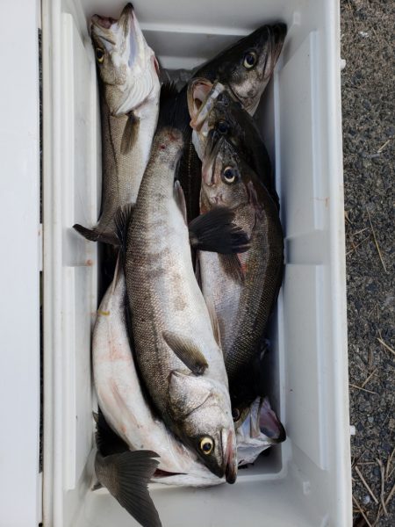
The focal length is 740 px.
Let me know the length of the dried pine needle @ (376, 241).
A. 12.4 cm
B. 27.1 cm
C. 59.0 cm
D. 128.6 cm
A.
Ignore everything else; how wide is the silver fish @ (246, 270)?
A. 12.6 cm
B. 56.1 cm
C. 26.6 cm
A.
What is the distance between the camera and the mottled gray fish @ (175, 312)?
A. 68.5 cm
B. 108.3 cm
B.
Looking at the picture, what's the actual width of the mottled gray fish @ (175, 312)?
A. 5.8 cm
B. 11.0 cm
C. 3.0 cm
B.
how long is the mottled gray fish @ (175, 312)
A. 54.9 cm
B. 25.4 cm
A.
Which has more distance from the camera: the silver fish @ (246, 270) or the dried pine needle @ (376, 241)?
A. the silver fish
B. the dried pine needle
B.
